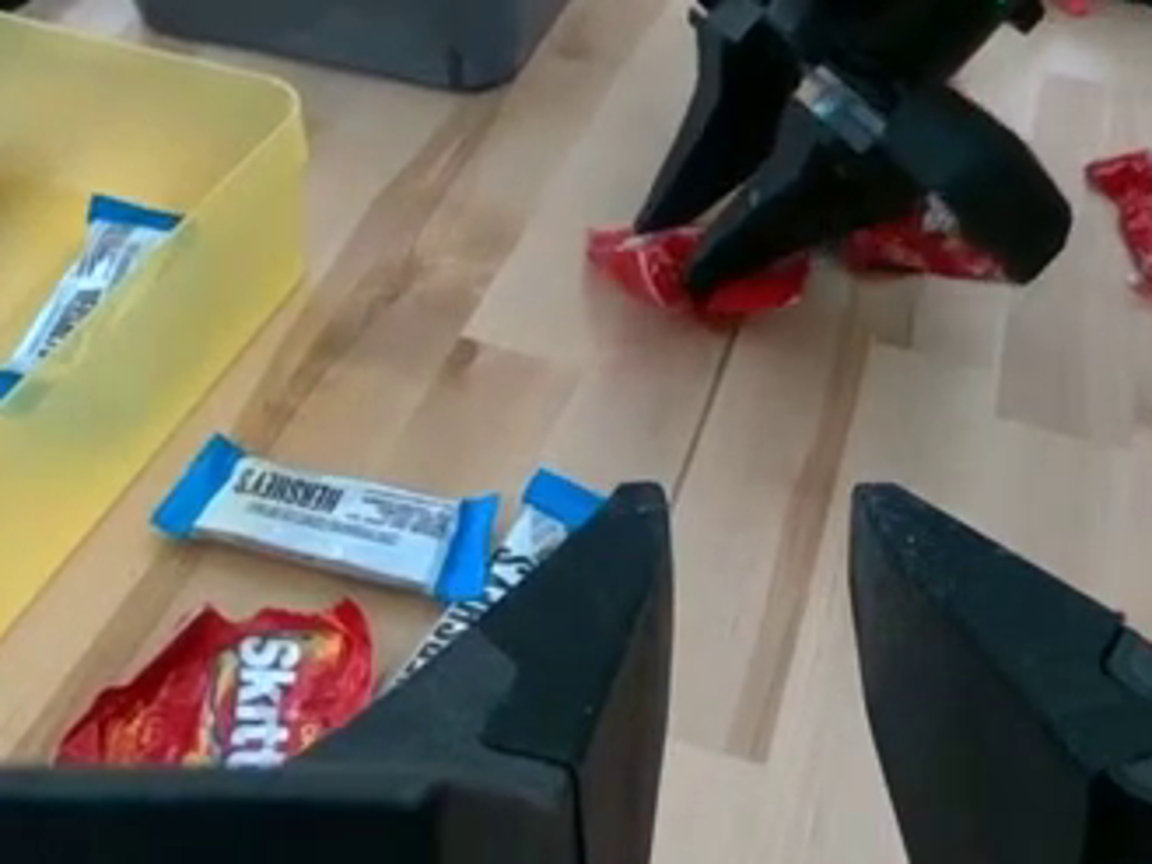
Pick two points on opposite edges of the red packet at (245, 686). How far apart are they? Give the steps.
True size ≈ 6.3 cm
Opposite edges: (98, 698), (371, 677)
Size in pixels = √((371 - 98)² + (698 - 677)²) = 274 px
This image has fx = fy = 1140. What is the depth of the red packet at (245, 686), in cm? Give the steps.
Distance from the camera = focal length × true size / size in pixels = 1140 × 6.3 / 274 = 26.2 cm
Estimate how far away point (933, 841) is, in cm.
8.3
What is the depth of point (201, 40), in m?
0.494
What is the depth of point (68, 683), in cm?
28.5
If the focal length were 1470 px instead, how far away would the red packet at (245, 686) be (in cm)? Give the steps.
Distance from the camera = focal length × true size / size in pixels = 1470 × 6.3 / 274 = 33.8 cm
